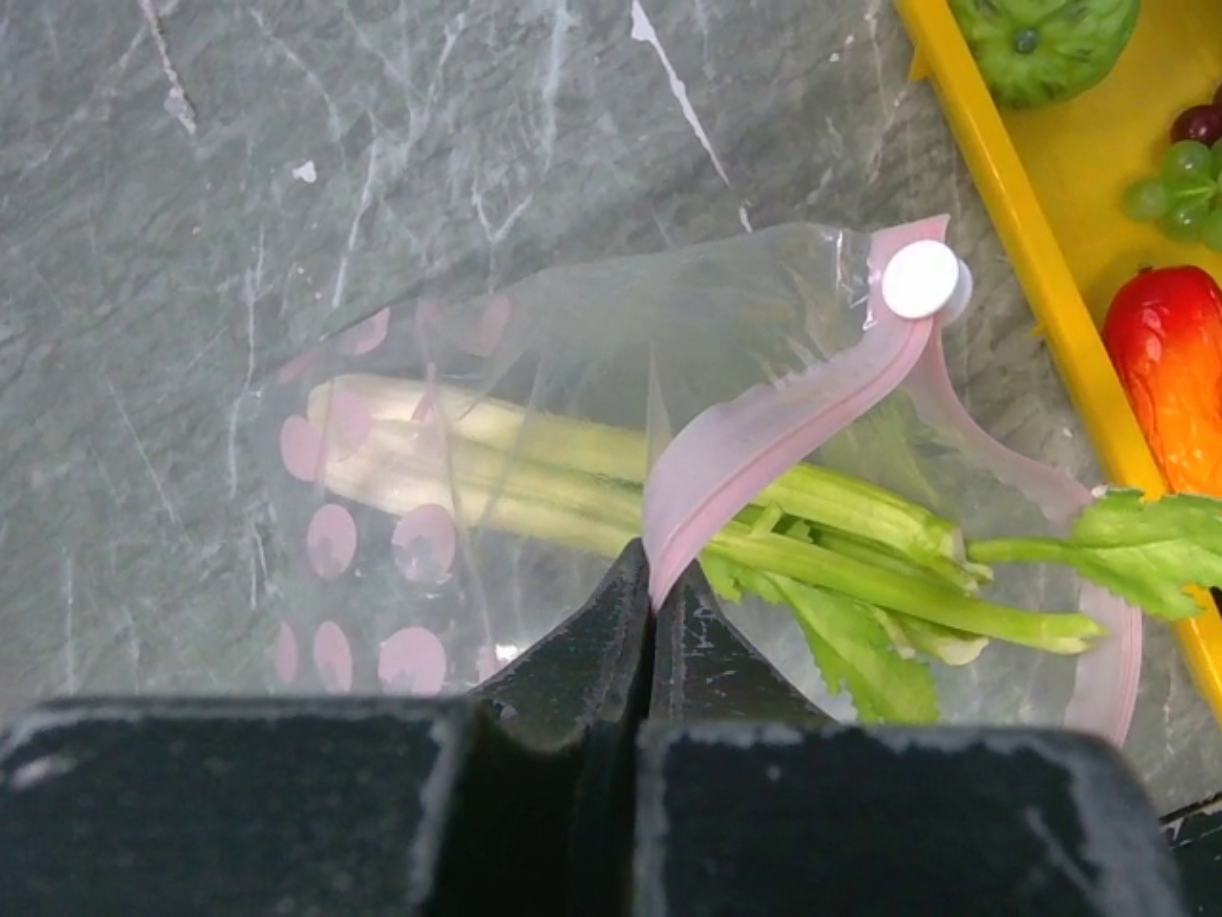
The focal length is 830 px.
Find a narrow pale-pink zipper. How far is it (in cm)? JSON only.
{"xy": [758, 436], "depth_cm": 13.0}
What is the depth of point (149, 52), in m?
0.41
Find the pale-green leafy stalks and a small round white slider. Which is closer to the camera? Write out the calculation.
Pale-green leafy stalks: at (808, 507), depth ~ 23.4 cm
Small round white slider: at (919, 279), depth ~ 15.7 cm
Compare the depths: 15.7 < 23.4
Closer: small round white slider
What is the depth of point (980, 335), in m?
0.36
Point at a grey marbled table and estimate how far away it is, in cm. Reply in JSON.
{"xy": [83, 285], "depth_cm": 41.1}
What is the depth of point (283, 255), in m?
0.40
